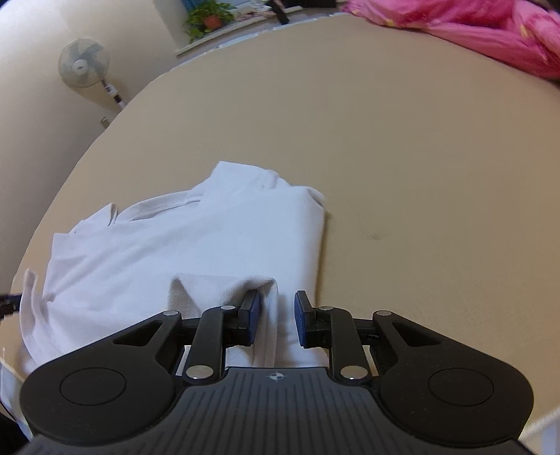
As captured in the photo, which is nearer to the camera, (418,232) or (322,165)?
(418,232)

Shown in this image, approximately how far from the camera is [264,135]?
1.236 feet

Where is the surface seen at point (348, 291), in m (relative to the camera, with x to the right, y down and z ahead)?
(0.050, 0.042, 0.198)

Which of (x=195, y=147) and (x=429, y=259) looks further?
(x=195, y=147)

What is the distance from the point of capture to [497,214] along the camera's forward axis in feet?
0.619

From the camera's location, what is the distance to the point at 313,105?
1.295 ft

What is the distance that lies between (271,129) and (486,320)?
366mm

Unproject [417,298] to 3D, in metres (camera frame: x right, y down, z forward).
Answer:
(0.099, 0.046, 0.176)

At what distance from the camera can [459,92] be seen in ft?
1.066

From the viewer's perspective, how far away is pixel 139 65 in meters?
1.542

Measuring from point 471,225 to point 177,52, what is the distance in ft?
7.189

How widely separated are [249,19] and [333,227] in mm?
1965

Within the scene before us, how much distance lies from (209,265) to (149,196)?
9.63 inches

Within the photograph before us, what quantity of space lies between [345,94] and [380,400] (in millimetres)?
450

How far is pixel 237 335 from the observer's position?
0.310ft

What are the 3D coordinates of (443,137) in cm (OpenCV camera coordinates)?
(19.8, -12.4, 27.0)

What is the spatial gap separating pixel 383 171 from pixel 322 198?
0.245 feet

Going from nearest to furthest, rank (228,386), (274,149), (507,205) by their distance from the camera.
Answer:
(228,386) < (507,205) < (274,149)

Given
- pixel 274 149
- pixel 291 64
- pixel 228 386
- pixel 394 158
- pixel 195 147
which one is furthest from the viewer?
pixel 291 64

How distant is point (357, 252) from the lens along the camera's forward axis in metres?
0.215

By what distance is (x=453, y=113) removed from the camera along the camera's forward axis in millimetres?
294

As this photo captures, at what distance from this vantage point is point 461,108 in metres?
0.297
